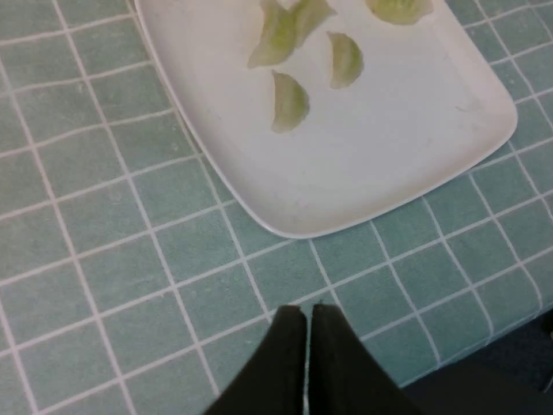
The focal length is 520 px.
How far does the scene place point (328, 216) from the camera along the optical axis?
351 millimetres

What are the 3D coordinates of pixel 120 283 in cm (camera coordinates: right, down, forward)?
(-9.4, 4.6, 31.9)

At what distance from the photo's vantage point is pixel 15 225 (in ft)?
1.051

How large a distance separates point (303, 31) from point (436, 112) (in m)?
0.119

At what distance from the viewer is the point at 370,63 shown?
15.91 inches

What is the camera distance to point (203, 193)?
34.9 centimetres

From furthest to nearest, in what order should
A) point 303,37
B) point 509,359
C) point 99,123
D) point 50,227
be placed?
point 509,359
point 303,37
point 99,123
point 50,227

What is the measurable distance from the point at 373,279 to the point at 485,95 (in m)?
0.176

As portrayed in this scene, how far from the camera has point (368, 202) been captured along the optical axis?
364 mm

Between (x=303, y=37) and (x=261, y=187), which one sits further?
(x=303, y=37)

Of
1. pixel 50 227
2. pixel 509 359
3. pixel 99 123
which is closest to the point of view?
pixel 50 227

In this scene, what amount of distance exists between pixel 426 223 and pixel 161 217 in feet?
0.613

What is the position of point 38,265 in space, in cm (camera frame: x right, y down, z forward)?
(-14.0, 3.4, 31.5)

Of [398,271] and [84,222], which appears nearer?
[84,222]

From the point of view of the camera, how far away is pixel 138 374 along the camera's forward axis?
0.305 meters

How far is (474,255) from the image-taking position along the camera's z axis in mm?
374

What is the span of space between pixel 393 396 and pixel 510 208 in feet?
1.168

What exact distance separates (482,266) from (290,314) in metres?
0.304

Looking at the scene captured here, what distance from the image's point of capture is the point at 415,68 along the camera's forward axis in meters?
0.411

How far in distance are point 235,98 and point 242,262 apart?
0.118 m

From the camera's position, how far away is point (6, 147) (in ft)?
1.105

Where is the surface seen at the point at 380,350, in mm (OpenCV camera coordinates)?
(68, 94, 337)

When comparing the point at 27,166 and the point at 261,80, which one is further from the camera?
the point at 261,80
